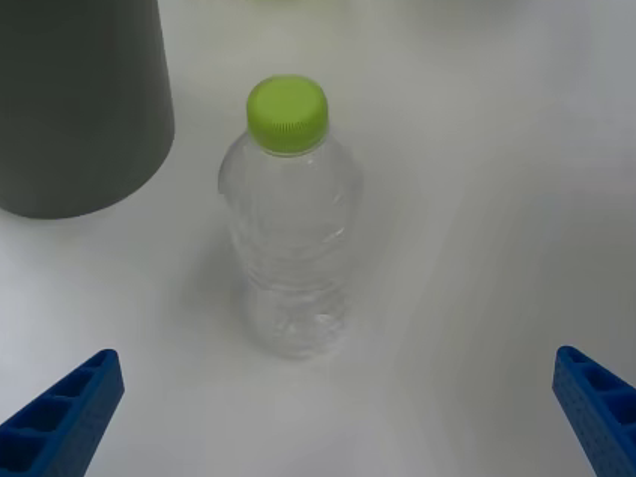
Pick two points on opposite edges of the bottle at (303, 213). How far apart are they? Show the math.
Real span ≈ 6.0 cm
Edge pixels: (230, 230), (356, 201)
Span in pixels = √((356 - 230)² + (230 - 201)²) = 129 px
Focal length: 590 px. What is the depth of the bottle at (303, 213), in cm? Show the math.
Depth = focal length × real span / span in pixels = 590 × 6.0 / 129 = 27.4 cm
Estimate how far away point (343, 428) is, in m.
0.356
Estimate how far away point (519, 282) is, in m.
0.417
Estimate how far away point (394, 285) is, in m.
0.411
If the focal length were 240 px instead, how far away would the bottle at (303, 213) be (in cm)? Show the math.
Depth = focal length × real span / span in pixels = 240 × 6.0 / 129 = 11.2 cm
